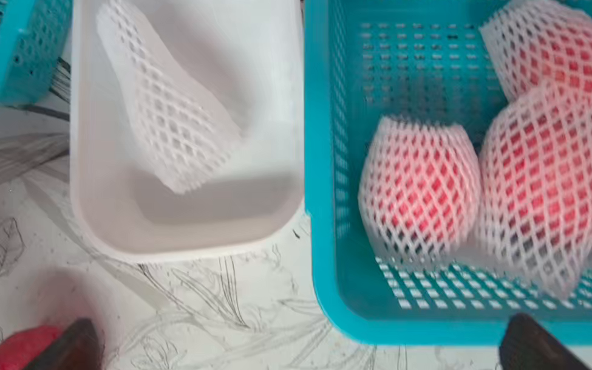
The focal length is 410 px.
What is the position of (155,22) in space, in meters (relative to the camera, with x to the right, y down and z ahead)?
(-0.122, -0.132, 0.341)

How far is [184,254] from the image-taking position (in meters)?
0.27

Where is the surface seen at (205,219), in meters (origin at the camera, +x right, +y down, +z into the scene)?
(-0.072, 0.023, 0.338)

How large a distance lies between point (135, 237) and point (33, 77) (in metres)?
0.14

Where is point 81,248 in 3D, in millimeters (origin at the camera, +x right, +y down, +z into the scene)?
(-170, 44, 339)

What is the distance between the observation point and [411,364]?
336 mm

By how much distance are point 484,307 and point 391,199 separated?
0.248 ft

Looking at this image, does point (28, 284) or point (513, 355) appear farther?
point (28, 284)

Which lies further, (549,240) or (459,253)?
(459,253)

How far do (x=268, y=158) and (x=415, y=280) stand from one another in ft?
0.46

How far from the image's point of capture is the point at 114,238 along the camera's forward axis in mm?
289

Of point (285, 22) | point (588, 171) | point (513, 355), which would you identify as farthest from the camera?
point (285, 22)

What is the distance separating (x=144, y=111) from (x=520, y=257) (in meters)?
0.27

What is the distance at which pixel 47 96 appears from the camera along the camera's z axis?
13.55 inches

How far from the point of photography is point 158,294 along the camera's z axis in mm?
338

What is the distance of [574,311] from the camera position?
243 millimetres

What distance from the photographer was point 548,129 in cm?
26.8

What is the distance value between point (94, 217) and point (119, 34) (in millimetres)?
119

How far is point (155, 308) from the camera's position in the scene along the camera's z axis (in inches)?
13.27

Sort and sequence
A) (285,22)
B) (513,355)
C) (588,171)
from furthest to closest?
(285,22)
(588,171)
(513,355)

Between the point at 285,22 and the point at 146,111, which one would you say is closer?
the point at 146,111

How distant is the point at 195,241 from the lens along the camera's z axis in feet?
0.97

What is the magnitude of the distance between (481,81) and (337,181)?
173 millimetres
